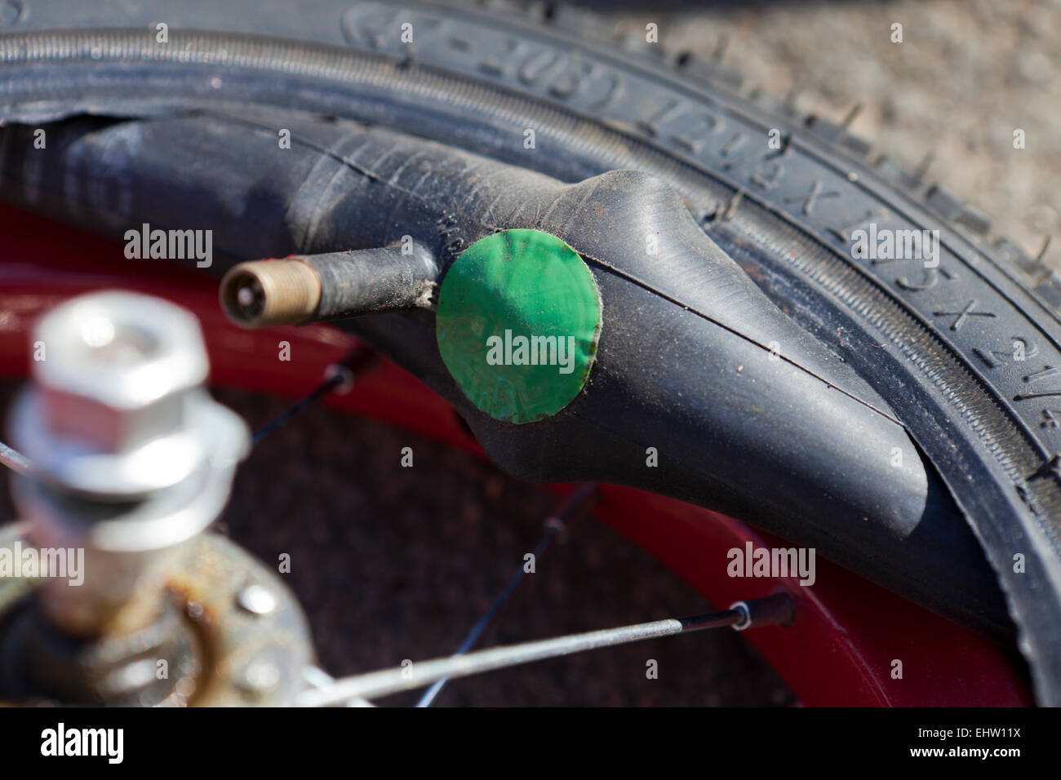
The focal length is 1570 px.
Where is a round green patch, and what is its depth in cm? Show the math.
Position in the image: (518, 325)
Edge pixels: (518, 232), (520, 423)
Apparent span = √((520 - 518)² + (423 - 232)²) = 191 px
True span ≈ 2.6 cm
Distance from the camera = focal length × true span / apparent span = 1570 × 2.6 / 191 = 21.4 cm
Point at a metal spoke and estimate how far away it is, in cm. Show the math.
Position in the image: (544, 649)
Edge pixels: (303, 695), (791, 606)
Apparent span = √((791 - 303)² + (695 - 606)²) = 496 px
True span ≈ 6.5 cm
Distance from the camera = focal length × true span / apparent span = 1570 × 6.5 / 496 = 20.6 cm
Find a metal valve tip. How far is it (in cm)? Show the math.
Position in the image: (269, 293)
Edge pixels: (221, 296), (319, 289)
Apparent span = √((319 - 221)² + (296 - 289)²) = 98 px
True span ≈ 1.2 cm
Distance from the camera = focal length × true span / apparent span = 1570 × 1.2 / 98 = 19.2 cm
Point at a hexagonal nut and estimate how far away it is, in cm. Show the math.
Position in the image: (115, 390)
Edge pixels: (68, 480), (162, 300)
Apparent span = √((162 - 68)² + (480 - 300)²) = 203 px
True span ≈ 1.8 cm
Distance from the camera = focal length × true span / apparent span = 1570 × 1.8 / 203 = 13.9 cm
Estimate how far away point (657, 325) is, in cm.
20.9
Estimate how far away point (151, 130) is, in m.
0.248
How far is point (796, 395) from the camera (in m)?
0.210
